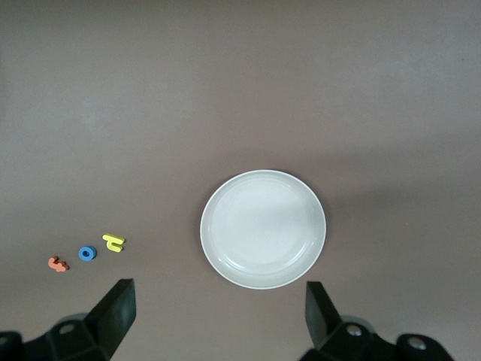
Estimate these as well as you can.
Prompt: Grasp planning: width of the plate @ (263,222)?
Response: 19.8 cm

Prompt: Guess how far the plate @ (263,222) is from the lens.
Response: 47.4 cm

